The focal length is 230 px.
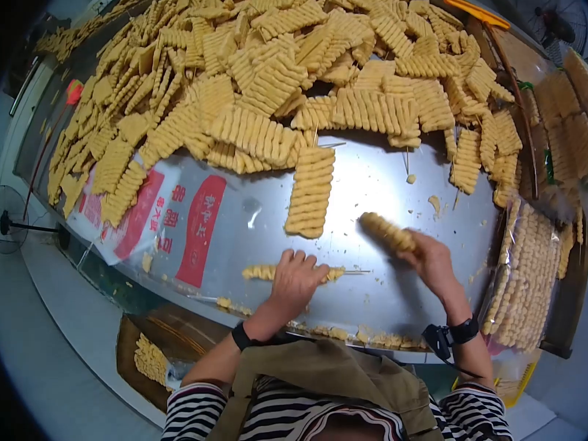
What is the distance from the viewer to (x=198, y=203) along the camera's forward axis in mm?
481

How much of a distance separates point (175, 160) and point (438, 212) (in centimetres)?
63.1

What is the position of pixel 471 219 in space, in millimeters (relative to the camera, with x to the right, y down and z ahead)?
(408, -2, 404)

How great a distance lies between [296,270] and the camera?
0.338 metres

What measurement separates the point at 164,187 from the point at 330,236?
0.421m

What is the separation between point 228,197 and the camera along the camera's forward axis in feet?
1.538

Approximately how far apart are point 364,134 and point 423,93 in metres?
0.174

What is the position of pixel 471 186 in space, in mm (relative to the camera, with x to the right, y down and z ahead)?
(406, -81, 397)

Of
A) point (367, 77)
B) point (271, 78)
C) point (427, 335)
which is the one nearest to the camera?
point (427, 335)

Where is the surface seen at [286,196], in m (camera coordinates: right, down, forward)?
(-0.016, -0.049, 0.453)

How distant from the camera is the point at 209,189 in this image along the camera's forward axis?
480mm

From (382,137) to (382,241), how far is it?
23.1 centimetres

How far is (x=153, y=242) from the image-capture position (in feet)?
1.587

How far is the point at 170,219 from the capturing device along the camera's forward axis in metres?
0.488

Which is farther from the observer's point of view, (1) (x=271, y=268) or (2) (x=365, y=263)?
(2) (x=365, y=263)

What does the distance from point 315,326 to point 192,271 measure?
0.951ft

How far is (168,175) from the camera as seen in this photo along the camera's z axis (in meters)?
0.500

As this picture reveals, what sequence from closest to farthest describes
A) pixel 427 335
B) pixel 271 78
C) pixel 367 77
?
1. pixel 427 335
2. pixel 271 78
3. pixel 367 77

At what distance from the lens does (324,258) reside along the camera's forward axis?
0.435 m

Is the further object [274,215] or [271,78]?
[274,215]

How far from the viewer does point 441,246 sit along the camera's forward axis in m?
0.302

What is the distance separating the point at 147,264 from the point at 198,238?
170 millimetres
